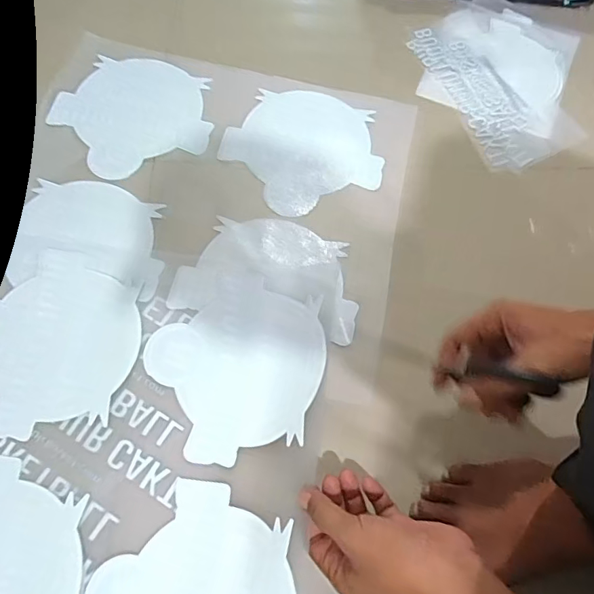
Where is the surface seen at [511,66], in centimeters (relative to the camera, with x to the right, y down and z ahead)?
(30.0, -32.3, 68.0)

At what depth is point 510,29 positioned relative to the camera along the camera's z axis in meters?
0.71

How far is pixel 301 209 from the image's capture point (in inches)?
23.22

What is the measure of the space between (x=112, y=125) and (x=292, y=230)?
27.3cm

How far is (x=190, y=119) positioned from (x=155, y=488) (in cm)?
44.2

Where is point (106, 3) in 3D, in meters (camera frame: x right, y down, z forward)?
(-0.442, -0.679, 1.125)

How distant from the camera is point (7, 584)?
428 millimetres

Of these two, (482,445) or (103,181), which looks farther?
(103,181)

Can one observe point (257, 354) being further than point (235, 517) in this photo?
Yes

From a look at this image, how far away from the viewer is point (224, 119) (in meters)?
0.63

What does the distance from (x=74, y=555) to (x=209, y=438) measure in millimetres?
153

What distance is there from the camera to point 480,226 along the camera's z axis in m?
0.62

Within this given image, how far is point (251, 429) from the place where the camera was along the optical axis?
48.3cm

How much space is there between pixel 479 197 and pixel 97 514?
0.56 m

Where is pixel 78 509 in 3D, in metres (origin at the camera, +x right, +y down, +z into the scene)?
(-0.202, 0.197, 0.451)

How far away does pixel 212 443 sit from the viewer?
47.9cm

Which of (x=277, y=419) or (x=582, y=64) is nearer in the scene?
(x=277, y=419)

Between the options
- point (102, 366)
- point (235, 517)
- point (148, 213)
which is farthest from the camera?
point (148, 213)

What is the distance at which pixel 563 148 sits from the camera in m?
0.63

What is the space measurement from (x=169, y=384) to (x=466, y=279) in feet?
1.22

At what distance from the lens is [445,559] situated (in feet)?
1.10

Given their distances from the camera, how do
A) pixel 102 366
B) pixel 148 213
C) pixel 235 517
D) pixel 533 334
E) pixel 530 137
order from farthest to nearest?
pixel 530 137 → pixel 148 213 → pixel 102 366 → pixel 235 517 → pixel 533 334

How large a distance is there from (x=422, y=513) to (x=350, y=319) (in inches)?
8.04
